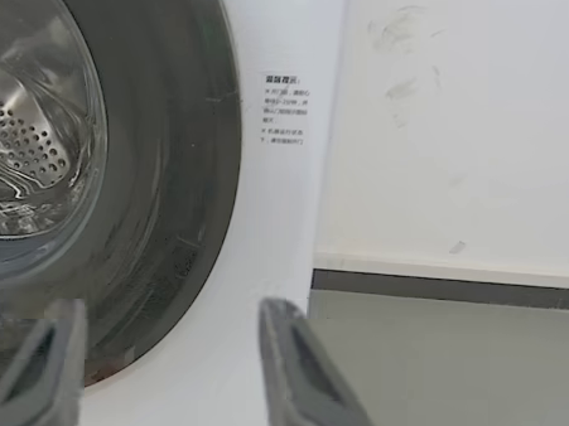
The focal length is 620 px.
(1) how far is it the surface at (92, 202) to the surface at (488, 100)
Tell me briefly.
Solution: That's roughly 74.5 centimetres.
(2) Tell me the distance between the surface at (220, 109) and the surface at (355, 351). Tell me briefly.
Solution: Roughly 71.0 centimetres in a straight line.
(3) Camera distance of the surface at (92, 202)? Tell me briefly.
Solution: The camera is 46.7 centimetres from the surface at (92, 202).
(4) Distance from the surface at (215, 315) to the surface at (168, 91)? Tell me briefly.
Solution: It's about 19.6 centimetres.
(5) Check whether the distance from the camera to the surface at (215, 315) is below 30 centimetres. Return a boolean.
Solution: False
(6) Guess how far the surface at (355, 351) is from the lens. Tell me briefly.
Solution: It's 102.5 centimetres away.
(7) What's the additional depth of the surface at (496, 197) compared with the surface at (220, 109)? Tell me briefly.
Solution: About 71.5 centimetres further away.
(8) Which has the larger distance to the camera, the surface at (168, 91) or the surface at (488, 100)? Tell me briefly.
Solution: I'd go with the surface at (488, 100).
